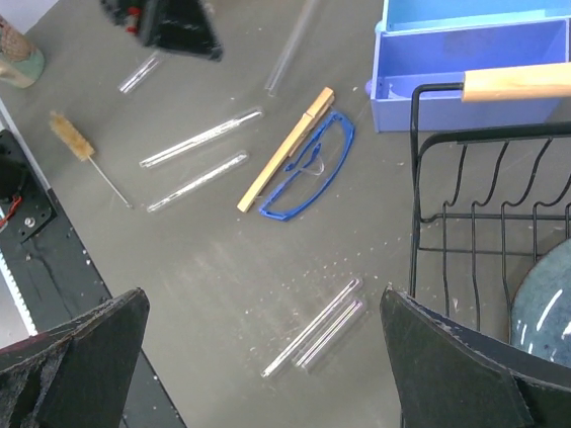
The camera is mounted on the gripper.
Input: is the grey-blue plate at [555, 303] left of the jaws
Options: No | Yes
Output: No
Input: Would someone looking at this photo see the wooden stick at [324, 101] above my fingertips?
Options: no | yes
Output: yes
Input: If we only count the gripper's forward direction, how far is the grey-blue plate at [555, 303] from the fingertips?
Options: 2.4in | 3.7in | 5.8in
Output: 3.7in
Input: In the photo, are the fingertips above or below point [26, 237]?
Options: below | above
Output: below
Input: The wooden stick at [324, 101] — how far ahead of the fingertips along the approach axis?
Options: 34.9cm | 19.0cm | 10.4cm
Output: 34.9cm
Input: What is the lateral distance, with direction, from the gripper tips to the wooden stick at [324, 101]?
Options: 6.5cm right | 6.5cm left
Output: 6.5cm right
